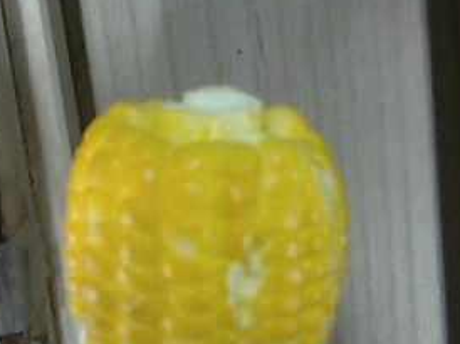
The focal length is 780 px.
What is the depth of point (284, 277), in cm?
12.1
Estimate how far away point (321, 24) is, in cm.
21.4
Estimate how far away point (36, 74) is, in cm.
18.7
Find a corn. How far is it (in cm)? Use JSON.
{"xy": [209, 220], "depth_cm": 11.6}
